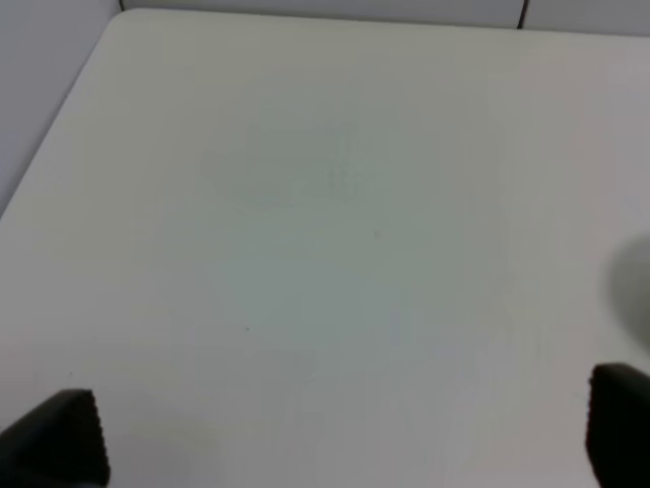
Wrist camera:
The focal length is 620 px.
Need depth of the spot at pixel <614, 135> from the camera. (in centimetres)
55 centimeters

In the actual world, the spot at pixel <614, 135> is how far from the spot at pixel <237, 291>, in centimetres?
36 centimeters

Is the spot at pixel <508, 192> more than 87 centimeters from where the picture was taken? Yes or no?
no

